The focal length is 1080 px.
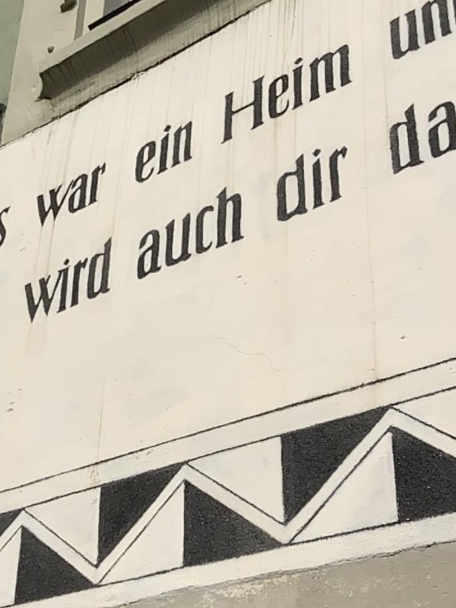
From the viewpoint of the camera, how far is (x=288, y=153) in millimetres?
2138

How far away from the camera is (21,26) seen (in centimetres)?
299

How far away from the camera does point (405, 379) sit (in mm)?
1734

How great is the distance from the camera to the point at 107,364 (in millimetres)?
2159

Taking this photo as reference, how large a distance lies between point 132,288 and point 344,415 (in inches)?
25.0

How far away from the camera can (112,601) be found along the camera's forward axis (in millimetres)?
1869

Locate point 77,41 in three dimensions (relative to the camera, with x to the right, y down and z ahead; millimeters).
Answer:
(-382, -662, 2775)

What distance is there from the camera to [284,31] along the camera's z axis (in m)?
2.33

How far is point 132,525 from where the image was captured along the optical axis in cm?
192

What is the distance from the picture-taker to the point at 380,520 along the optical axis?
1648 millimetres

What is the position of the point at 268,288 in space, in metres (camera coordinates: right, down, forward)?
(0.08, -0.03, 2.00)

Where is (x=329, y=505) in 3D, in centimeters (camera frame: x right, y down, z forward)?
(16, 32, 171)

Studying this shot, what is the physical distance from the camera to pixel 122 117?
2553 millimetres
